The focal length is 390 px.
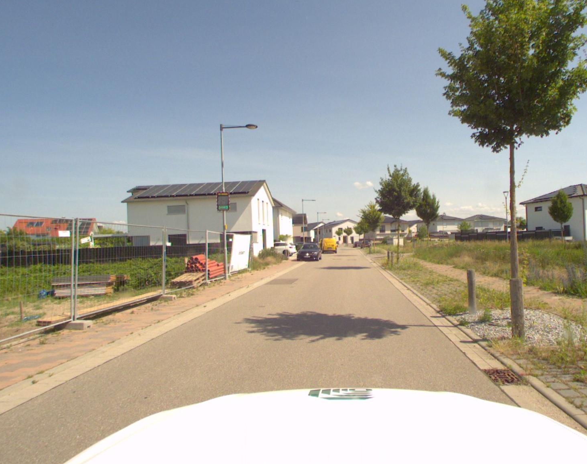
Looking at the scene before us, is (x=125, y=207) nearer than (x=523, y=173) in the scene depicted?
No

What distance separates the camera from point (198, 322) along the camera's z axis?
7.90 m

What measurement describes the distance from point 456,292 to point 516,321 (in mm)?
4026

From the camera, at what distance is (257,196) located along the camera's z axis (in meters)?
36.3

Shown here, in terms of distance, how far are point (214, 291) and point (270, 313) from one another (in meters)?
4.72

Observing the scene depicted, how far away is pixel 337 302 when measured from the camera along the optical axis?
9838 millimetres

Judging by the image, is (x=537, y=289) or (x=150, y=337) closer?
(x=150, y=337)

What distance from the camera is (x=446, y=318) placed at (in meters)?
7.30

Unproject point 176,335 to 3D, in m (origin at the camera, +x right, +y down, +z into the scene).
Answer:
(-1.93, 1.73, 6.80)

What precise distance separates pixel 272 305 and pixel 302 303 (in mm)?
750

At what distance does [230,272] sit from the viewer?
1874 centimetres

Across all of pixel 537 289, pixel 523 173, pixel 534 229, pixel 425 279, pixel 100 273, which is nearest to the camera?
pixel 523 173

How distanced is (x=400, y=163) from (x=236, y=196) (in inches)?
645

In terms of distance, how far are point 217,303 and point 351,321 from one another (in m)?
4.18

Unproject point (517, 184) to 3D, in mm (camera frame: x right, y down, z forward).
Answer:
(3846, -806, 6328)

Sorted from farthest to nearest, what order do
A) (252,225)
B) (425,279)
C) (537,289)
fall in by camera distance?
(252,225) → (425,279) → (537,289)

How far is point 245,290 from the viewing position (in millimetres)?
12986

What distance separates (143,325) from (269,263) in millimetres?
18733

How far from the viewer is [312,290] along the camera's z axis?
12.5 meters

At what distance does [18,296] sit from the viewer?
25.9m

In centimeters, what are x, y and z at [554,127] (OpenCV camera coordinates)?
(430, -170, 604)

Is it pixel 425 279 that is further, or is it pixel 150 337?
pixel 425 279

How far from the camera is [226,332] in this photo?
6904 mm
